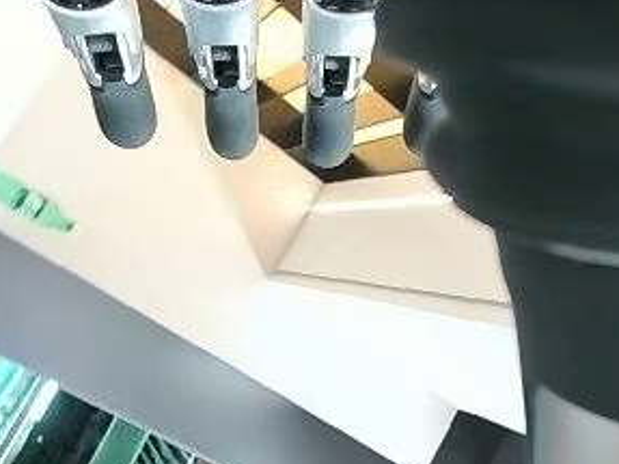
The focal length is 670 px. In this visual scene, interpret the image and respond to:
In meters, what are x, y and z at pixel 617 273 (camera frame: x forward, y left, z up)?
(0.068, -0.030, -0.004)

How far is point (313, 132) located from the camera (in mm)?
205

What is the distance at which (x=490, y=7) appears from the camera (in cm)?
6.1

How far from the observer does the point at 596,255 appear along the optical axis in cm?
6.6

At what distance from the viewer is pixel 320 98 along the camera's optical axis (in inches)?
7.45

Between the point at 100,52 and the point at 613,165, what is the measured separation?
0.116 meters

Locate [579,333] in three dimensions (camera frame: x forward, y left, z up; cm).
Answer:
(7.4, -2.9, -1.1)

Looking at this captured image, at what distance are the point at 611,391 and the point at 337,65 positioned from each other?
11.9cm

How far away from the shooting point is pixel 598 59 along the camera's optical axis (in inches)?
2.27

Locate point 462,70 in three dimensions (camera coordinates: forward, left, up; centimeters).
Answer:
(6.6, -1.4, 1.5)

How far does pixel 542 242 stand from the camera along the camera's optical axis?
68 mm

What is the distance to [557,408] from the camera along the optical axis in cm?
8.2

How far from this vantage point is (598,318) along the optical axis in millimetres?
72

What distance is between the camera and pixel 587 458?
81 mm
